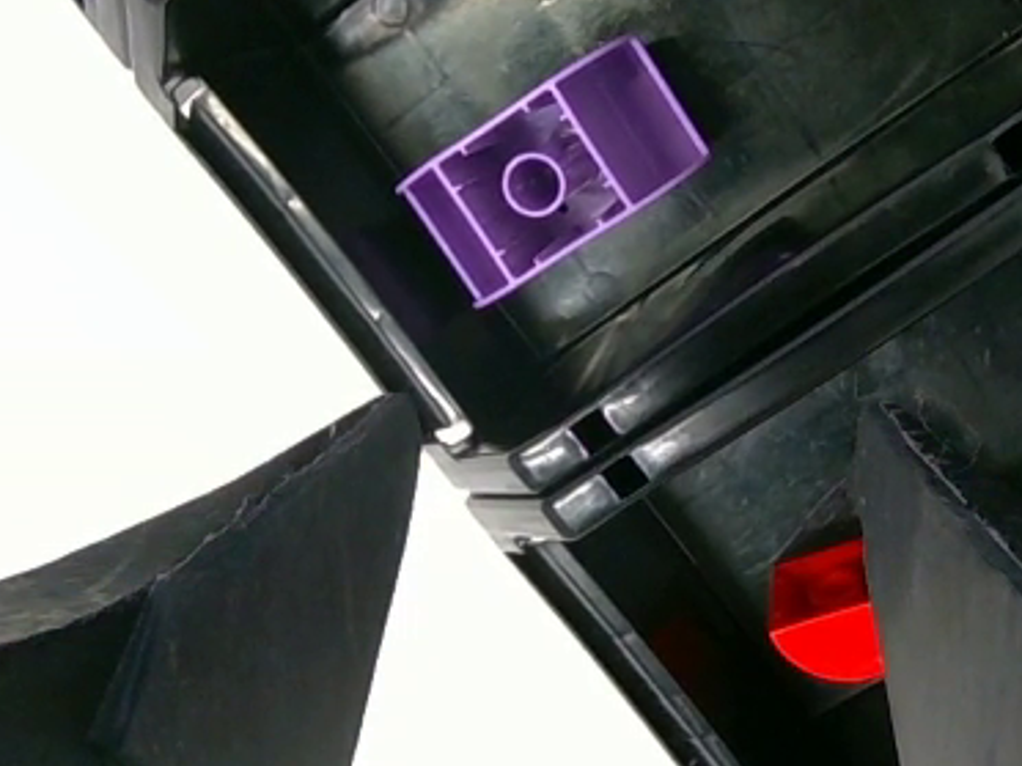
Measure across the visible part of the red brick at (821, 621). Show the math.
True span ≈ 3.3 cm
Opposite edges: (809, 552), (832, 682)
Span in the image = sqrt((832 - 809)^2 + (682 - 552)^2) = 132 px
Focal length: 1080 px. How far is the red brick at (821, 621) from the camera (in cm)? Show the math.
Distance = focal length * true span / span in the image = 1080 * 3.3 / 132 = 27.0 cm
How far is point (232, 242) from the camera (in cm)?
27.7
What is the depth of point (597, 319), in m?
0.272
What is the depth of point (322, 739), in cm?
11.3
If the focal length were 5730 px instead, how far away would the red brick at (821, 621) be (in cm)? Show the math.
Distance = focal length * true span / span in the image = 5730 * 3.3 / 132 = 143.2 cm
